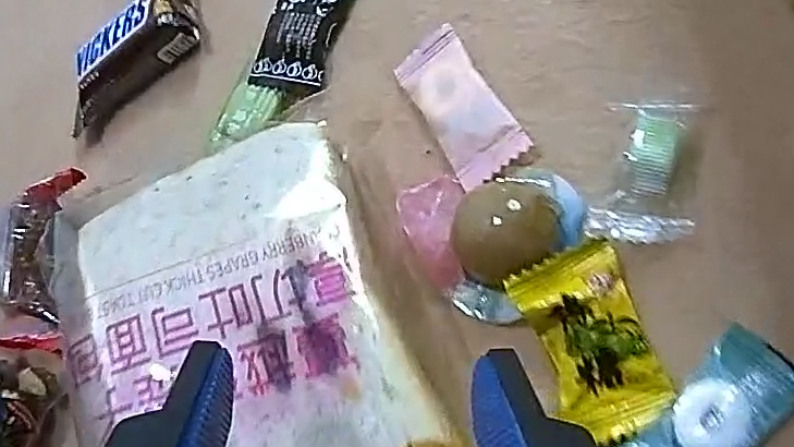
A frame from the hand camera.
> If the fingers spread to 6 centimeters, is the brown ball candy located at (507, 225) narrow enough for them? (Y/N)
Y
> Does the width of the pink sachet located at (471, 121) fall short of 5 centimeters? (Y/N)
Y
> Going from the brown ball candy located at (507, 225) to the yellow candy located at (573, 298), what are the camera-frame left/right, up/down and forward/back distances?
1.3 centimeters right; 1.6 centimeters down; 1.1 centimeters back
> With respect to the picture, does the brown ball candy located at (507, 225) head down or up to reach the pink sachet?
up
